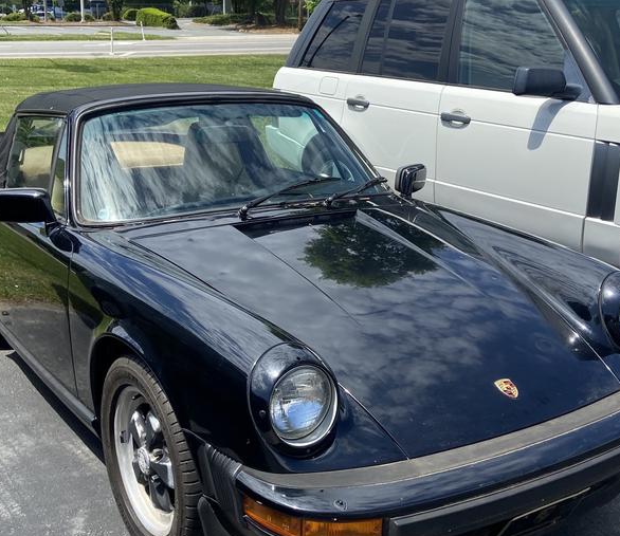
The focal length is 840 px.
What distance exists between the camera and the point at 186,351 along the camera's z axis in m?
2.51

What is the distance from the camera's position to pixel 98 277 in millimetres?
3018

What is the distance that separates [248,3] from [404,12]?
209ft

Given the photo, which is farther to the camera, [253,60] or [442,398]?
[253,60]

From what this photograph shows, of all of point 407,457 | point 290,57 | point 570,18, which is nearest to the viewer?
point 407,457

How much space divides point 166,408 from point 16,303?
165cm

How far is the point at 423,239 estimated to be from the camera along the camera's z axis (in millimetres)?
3421

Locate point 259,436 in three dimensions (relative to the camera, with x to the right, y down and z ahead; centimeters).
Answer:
(-13, 45, 226)

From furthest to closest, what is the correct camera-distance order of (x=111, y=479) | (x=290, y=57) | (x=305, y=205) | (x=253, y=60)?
1. (x=253, y=60)
2. (x=290, y=57)
3. (x=305, y=205)
4. (x=111, y=479)

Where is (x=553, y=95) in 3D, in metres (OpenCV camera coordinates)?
(1.42, -1.00, 4.90)

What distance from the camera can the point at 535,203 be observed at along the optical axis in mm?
5050

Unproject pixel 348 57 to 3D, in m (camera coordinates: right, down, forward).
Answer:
(0.29, -1.58, 6.40)

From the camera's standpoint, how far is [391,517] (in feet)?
6.97

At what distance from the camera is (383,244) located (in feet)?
10.9

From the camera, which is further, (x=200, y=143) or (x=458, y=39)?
(x=458, y=39)

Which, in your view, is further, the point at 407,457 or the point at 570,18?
the point at 570,18

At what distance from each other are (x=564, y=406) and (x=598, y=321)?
20.3 inches

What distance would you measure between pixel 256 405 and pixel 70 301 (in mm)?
1258

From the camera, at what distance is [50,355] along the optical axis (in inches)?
140

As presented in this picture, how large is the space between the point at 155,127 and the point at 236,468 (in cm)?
186

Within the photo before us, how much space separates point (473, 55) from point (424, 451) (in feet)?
12.5

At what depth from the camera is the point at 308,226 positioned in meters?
3.41

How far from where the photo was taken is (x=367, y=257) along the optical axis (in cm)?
318
